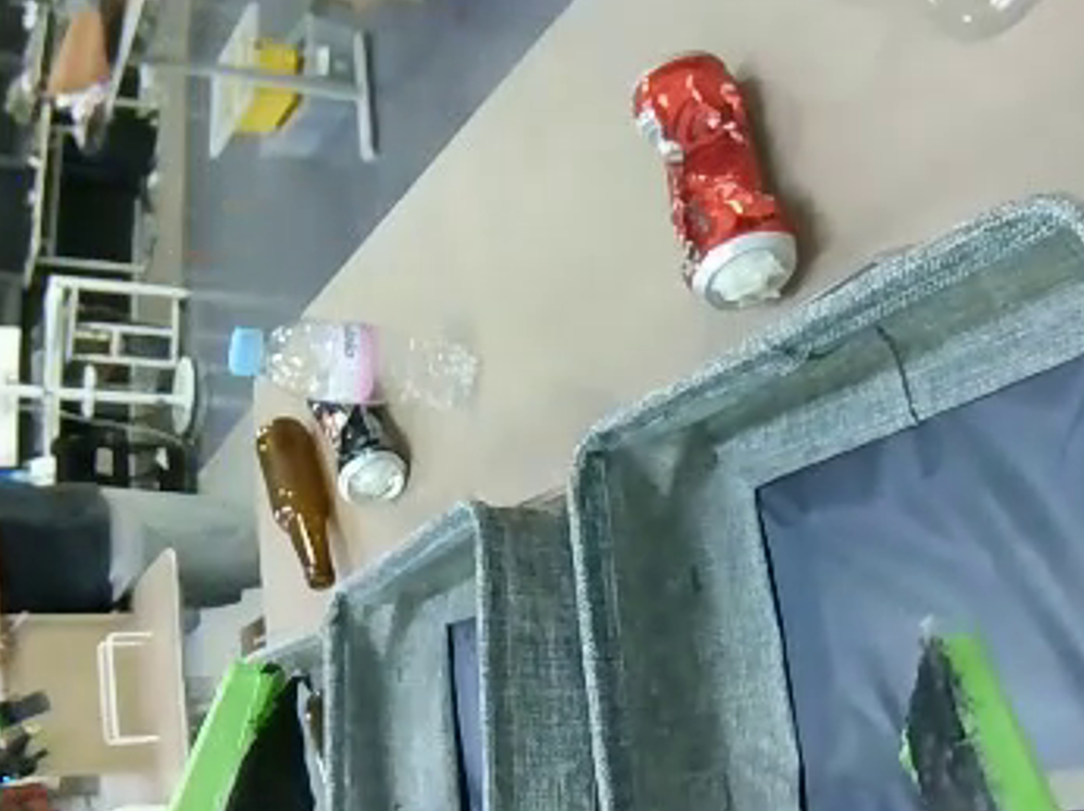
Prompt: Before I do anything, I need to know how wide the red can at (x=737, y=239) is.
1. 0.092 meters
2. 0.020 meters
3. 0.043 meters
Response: 3

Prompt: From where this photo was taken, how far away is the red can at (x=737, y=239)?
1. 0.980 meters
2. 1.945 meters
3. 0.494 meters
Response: 3

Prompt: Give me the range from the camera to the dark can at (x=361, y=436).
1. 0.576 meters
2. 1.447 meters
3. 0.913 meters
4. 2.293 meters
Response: 3

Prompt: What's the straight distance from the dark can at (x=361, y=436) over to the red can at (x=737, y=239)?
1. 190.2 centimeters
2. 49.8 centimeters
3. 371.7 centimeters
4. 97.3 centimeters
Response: 2

